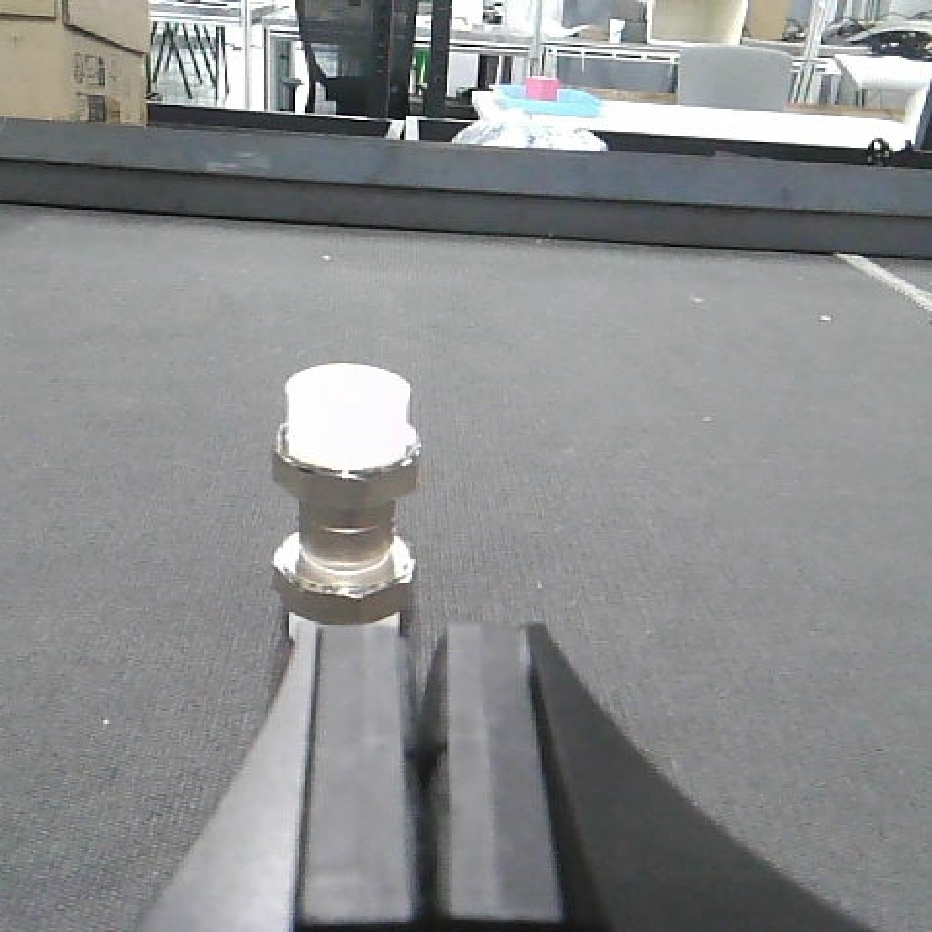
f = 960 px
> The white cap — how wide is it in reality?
3.6 centimeters.
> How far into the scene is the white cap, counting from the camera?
29.0 centimeters.
